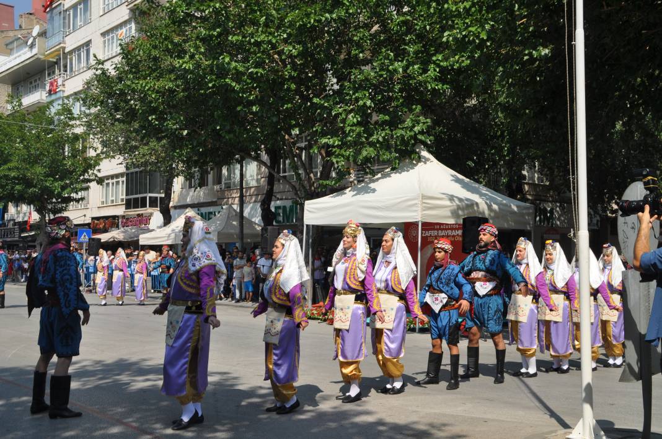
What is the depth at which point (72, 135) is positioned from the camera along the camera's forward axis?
39.7 m

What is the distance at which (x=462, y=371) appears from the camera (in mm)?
10203

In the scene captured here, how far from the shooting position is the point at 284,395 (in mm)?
7090

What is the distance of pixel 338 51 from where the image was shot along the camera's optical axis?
20.0 m

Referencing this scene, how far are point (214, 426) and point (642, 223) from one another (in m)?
4.05

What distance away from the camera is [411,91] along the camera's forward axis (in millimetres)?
20000

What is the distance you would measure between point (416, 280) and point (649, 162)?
10.1 metres

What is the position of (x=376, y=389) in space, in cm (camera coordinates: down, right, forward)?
(205, 55, 852)

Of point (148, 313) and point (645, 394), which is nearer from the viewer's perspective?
point (645, 394)

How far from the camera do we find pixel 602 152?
19484 mm

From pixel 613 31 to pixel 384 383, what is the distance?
308 inches

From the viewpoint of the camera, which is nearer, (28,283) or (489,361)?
(28,283)

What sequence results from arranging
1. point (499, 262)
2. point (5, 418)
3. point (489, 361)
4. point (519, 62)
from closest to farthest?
point (5, 418) < point (499, 262) < point (489, 361) < point (519, 62)

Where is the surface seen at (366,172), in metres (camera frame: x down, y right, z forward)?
(-1.34, 1.00, 20.17)

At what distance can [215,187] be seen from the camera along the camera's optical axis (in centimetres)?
3659

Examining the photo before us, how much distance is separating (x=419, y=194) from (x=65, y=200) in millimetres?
29745

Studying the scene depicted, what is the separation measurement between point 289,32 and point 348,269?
12.4m

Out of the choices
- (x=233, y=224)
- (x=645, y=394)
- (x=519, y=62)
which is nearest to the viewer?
(x=645, y=394)

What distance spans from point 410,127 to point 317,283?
6.14 m

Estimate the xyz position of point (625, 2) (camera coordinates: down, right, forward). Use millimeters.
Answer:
(-3748, 5066, 12219)

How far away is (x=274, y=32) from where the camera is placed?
1917 centimetres

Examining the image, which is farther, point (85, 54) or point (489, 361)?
point (85, 54)

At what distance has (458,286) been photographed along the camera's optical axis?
29.0ft
